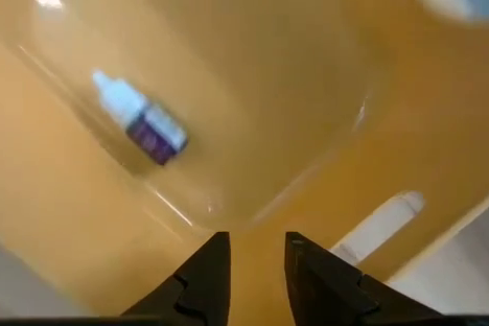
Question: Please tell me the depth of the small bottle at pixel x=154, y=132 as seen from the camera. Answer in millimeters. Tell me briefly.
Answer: I'd estimate 151 millimeters.

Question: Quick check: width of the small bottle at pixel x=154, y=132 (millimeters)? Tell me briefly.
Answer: That'd be about 19 millimeters.

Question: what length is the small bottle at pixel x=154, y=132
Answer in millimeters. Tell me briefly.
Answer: 54 millimeters.

